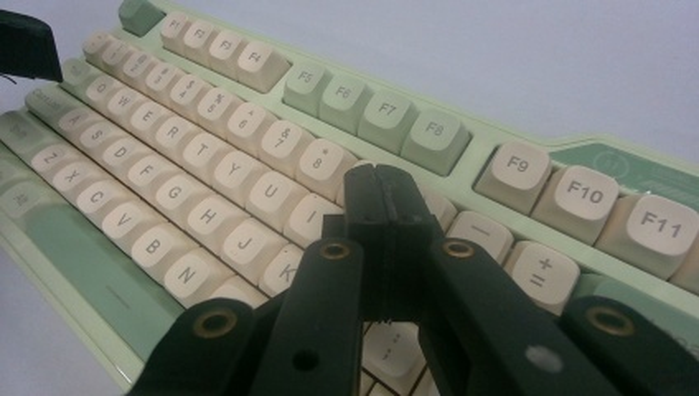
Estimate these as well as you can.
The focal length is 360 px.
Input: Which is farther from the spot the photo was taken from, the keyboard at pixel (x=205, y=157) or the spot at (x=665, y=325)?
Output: the keyboard at pixel (x=205, y=157)
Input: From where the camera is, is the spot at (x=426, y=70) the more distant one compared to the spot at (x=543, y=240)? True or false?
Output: true
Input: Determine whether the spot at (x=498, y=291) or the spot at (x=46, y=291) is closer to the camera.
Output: the spot at (x=498, y=291)
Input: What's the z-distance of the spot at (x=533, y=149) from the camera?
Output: about 10 cm
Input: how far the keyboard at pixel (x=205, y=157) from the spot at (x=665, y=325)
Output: about 14 cm
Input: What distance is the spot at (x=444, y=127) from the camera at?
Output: about 11 cm
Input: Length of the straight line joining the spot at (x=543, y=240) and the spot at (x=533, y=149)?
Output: about 3 cm
